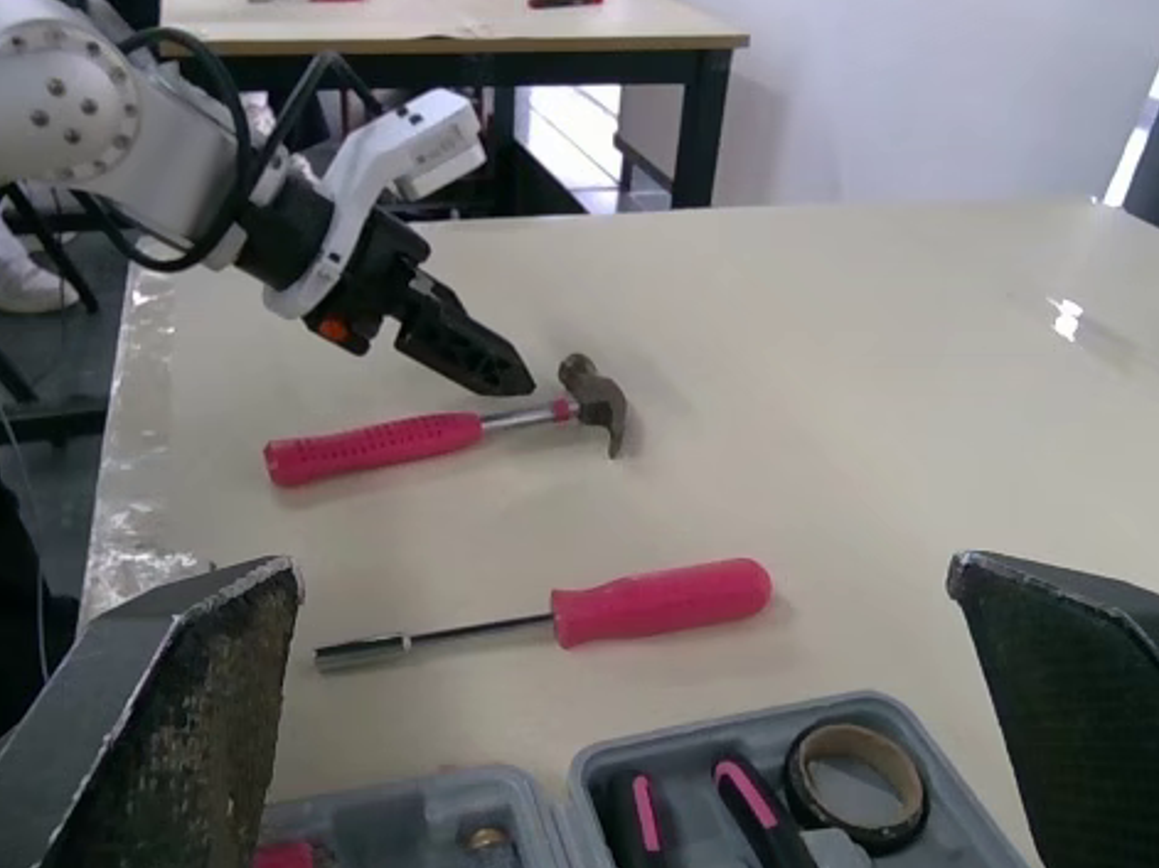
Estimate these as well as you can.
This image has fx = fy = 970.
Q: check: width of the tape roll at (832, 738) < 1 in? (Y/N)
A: N
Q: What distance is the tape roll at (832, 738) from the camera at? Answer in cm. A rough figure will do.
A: ~31 cm
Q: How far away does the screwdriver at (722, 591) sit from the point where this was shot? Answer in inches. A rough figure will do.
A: ~14 in
